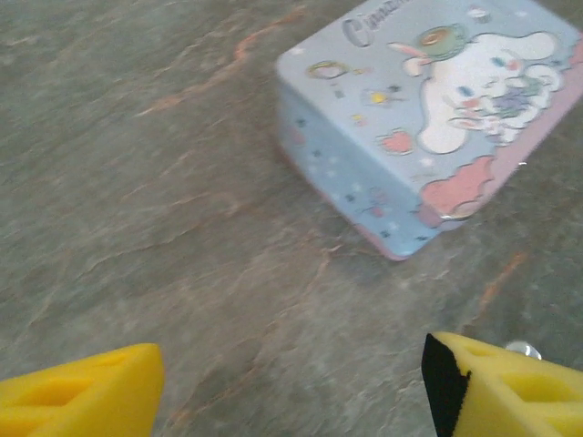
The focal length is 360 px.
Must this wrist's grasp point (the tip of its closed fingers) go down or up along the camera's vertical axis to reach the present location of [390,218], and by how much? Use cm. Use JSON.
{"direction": "up", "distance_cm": 3.5}

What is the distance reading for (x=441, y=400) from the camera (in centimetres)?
8.4

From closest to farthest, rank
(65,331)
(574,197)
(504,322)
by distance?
(65,331) → (504,322) → (574,197)

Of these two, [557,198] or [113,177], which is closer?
[113,177]

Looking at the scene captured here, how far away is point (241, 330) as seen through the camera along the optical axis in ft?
0.679

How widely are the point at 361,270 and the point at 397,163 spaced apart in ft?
0.269

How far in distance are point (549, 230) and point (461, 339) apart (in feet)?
0.717

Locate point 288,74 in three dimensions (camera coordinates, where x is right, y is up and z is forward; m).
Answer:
(0.001, 0.076, 0.188)

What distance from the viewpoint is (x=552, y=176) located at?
0.269 meters

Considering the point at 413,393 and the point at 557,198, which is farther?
the point at 557,198

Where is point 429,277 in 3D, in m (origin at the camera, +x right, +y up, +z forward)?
(0.091, -0.037, 0.229)

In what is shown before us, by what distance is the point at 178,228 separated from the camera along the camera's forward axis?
228 millimetres

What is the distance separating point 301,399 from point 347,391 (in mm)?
26

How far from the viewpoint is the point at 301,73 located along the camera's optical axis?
18.9 cm

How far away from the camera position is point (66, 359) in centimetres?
19.3

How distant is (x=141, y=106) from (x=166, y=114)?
20 millimetres

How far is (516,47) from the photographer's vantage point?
0.212 metres

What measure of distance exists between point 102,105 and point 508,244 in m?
0.305

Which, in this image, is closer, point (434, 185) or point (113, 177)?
point (434, 185)

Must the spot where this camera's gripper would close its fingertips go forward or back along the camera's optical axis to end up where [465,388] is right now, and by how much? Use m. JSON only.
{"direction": "back", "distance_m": 0.021}

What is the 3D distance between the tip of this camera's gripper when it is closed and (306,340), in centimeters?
12.0

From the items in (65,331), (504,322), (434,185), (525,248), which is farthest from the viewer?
(525,248)

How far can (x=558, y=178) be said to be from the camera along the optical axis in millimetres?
269

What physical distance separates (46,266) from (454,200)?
0.229m

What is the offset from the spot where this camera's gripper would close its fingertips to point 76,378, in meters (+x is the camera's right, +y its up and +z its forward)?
(-0.044, 0.002, -0.022)

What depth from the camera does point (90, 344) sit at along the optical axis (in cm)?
19.7

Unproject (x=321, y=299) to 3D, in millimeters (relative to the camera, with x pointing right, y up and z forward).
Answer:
(21, -49, 218)
